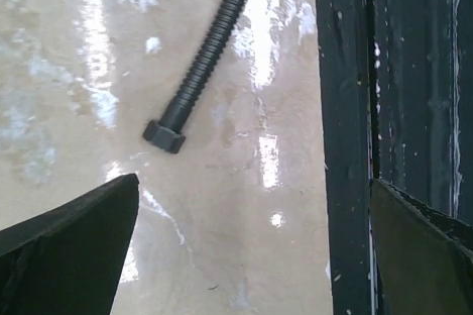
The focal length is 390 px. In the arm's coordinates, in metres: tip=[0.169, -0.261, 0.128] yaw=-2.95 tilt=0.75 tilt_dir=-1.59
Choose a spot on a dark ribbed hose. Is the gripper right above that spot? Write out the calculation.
Dark ribbed hose: at (183, 102)
Where the gripper would land: (226, 140)
Offset right in the image ~ -0.027 m
Offset up in the image ~ 0.026 m
Image right, in the arm's axes = (cos(yaw), sin(yaw)) = (cos(-2.95), sin(-2.95)) = (-0.982, -0.190)
Image up, in the arm's axes = (-sin(yaw), cos(yaw)) = (0.190, -0.982)
Move = offset right * image right + offset up * image up = -0.027 * (-0.982, -0.190) + 0.026 * (0.190, -0.982) = (0.031, -0.020) m
Target = tip + move = (0.169, -0.261) + (0.031, -0.020) = (0.200, -0.281) m
Length of the move = sqrt(0.031**2 + (-0.020)**2) = 0.037 m
Lined up (within 0.02 m)? 0.037 >= 0.02, so no
